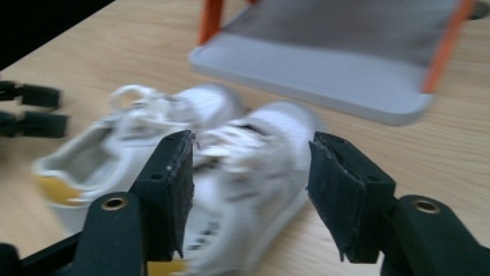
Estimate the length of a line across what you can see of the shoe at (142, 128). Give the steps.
True span: about 13.8 cm
Edges: (48, 196), (203, 85)
Span in pixels = sqrt((203 - 48)^2 + (196 - 85)^2) = 191 px
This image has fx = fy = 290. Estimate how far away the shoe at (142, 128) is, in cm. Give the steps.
Distance = focal length * true span / span in pixels = 290 * 13.8 / 191 = 21.0 cm
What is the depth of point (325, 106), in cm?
24.7
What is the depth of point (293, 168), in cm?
17.4
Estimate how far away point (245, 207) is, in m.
0.14
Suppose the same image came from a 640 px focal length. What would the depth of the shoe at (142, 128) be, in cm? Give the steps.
Distance = focal length * true span / span in pixels = 640 * 13.8 / 191 = 46.2 cm
